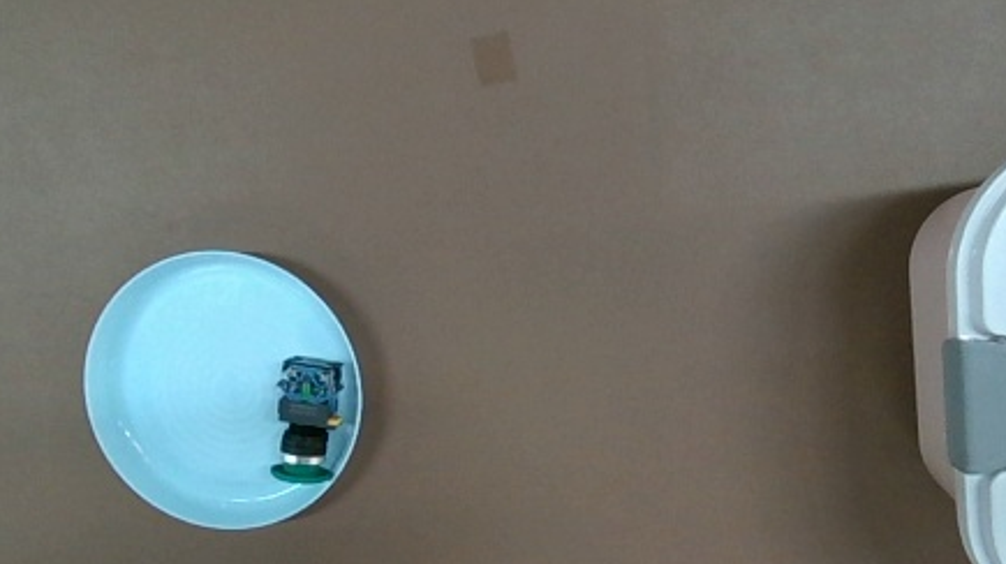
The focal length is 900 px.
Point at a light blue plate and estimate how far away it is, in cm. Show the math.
Position in the image: (190, 343)
Edge pixels: (121, 289), (324, 492)
Size in the image = √((324 - 121)² + (492 - 289)²) = 287 px
True size ≈ 18.6 cm
Depth = focal length · true size / size in the image = 900 · 18.6 / 287 = 58.3 cm
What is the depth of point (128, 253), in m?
0.59
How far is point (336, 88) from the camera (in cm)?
56.1
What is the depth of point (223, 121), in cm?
56.9
